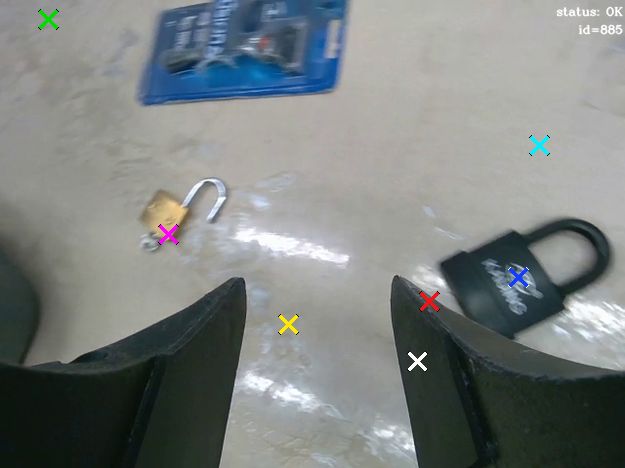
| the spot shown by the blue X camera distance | 20.8 cm |
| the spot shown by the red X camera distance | 11.6 cm |
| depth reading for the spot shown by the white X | 10.6 cm |
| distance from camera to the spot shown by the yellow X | 27.3 cm |
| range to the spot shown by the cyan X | 24.3 cm |
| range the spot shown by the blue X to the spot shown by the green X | 55.5 cm |
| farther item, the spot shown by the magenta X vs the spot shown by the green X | The spot shown by the green X |
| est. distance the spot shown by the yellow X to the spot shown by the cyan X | 20.4 cm |
